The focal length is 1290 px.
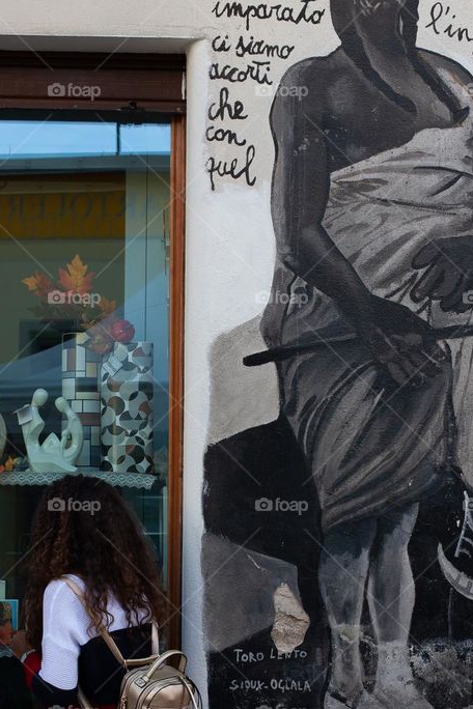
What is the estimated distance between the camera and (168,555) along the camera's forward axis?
4.79 meters

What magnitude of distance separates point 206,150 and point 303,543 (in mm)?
1481

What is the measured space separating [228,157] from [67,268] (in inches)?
30.2

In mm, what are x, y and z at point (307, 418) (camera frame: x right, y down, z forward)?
(259, 234, 4702)

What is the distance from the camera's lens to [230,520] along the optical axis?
4618 millimetres

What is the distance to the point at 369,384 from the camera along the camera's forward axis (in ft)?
15.5

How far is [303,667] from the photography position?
4.56 m

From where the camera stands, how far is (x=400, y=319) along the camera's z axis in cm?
478

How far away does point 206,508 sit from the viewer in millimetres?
4620

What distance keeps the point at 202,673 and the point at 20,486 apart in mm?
1003

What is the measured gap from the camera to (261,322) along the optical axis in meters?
4.71

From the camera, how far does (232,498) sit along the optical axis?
4628 millimetres

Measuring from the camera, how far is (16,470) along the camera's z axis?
16.0 ft

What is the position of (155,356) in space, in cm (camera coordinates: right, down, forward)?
(-31, 1, 492)

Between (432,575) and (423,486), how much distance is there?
327mm

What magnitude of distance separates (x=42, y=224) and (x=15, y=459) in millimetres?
919

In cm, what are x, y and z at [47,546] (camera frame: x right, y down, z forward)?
(-62, 63, 417)

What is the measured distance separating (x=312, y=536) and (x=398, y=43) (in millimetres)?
1858
